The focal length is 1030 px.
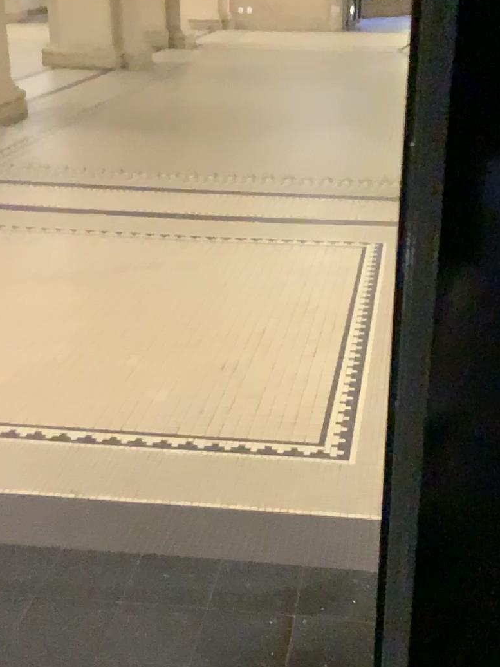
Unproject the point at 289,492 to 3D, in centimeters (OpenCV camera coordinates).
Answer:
(11, 44, 279)

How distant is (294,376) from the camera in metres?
3.55

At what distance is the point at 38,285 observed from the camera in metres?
4.54

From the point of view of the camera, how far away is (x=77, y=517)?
2.67 metres

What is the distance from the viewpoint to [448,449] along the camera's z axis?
113cm

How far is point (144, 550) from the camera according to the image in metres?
2.53

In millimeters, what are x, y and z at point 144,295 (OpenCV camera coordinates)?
(-449, -162, 4408)

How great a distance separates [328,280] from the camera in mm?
4572

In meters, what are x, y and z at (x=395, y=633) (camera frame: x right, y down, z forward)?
(0.22, 0.46, 1.56)

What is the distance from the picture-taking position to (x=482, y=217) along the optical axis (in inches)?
42.2

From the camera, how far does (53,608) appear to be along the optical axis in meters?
2.29

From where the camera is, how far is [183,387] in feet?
11.4
